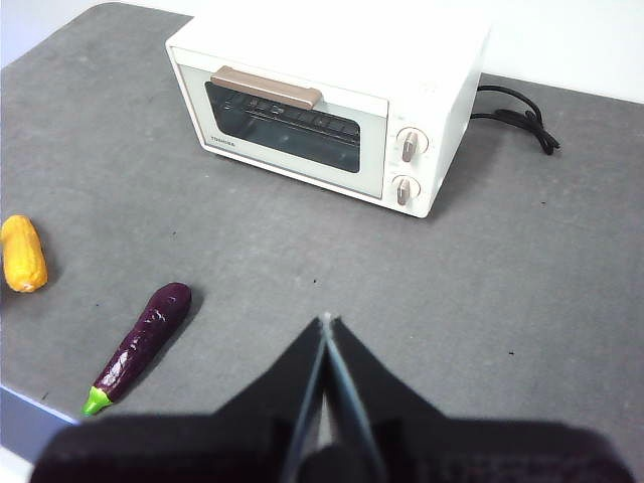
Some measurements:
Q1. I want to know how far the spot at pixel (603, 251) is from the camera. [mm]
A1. The depth is 605 mm.

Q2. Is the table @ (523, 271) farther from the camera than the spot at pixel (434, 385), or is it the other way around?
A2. The table @ (523, 271), it's more distant.

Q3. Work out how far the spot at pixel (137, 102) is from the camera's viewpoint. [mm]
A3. Somewhere near 820 mm.

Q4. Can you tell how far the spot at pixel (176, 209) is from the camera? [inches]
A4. Approximately 26.3 in.

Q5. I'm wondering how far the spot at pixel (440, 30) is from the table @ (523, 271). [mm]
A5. About 322 mm, straight-line.

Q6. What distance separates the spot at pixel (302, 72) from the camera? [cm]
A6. It's roughly 52.0 cm from the lens.

